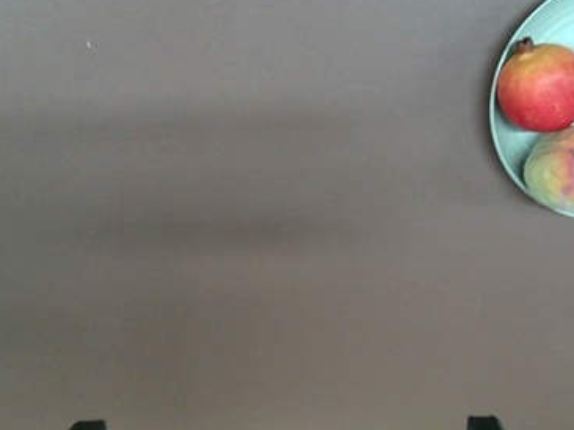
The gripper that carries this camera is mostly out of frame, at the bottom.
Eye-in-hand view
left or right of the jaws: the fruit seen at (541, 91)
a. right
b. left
a
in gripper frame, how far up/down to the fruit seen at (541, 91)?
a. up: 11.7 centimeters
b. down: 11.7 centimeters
a
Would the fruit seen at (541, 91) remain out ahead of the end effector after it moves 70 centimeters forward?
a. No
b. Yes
a
